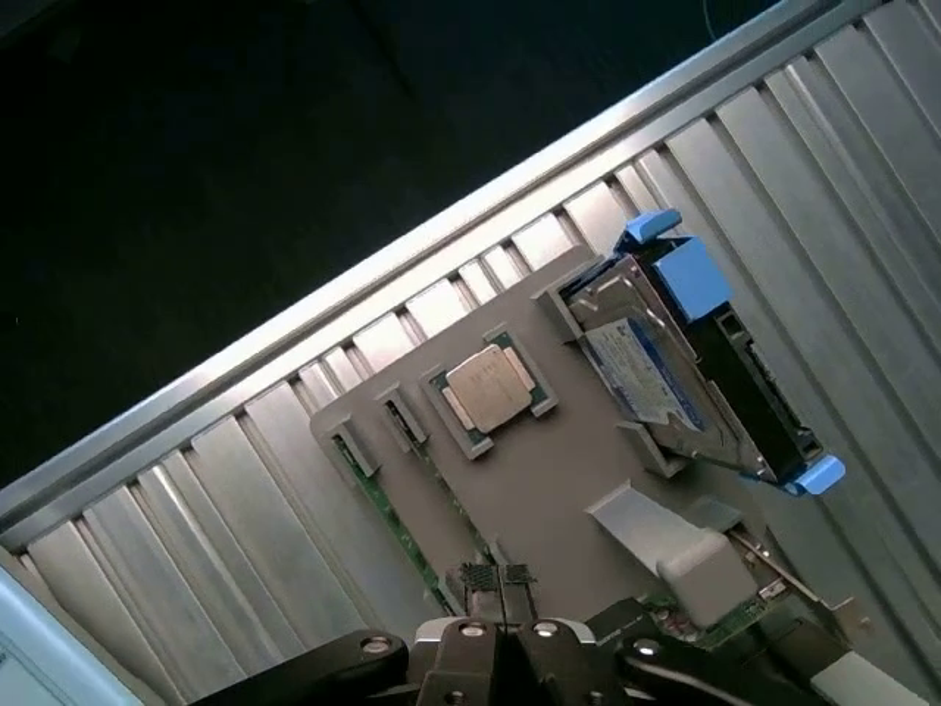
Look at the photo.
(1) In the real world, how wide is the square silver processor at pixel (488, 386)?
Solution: about 3.9 centimetres
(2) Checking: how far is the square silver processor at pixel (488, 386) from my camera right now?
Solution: about 34.6 centimetres
